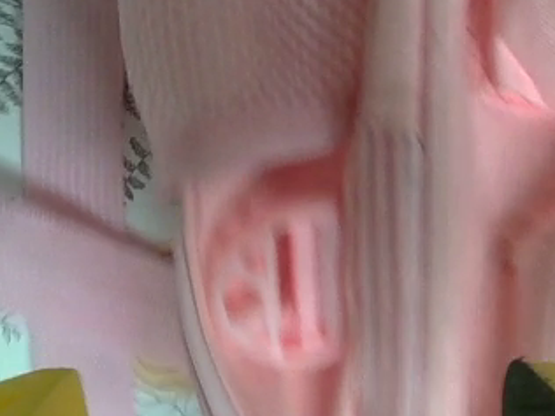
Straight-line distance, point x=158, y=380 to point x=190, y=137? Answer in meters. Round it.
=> 0.09 m
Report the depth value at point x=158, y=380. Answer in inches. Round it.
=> 8 in
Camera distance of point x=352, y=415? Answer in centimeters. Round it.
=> 14 cm
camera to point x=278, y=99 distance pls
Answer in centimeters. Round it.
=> 12 cm
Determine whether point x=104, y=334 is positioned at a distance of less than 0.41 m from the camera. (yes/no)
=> yes
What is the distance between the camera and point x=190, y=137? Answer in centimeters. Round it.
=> 12 cm
